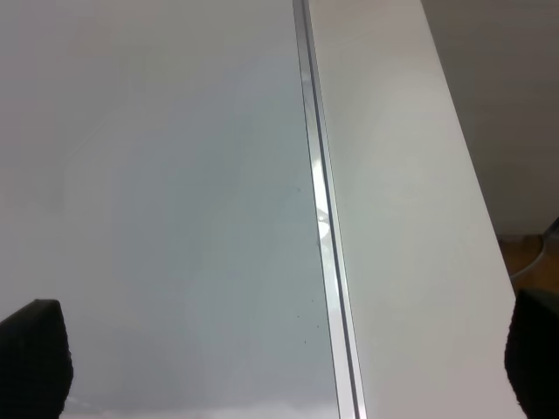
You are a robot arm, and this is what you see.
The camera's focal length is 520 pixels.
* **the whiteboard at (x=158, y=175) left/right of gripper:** left
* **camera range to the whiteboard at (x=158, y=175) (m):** 0.433
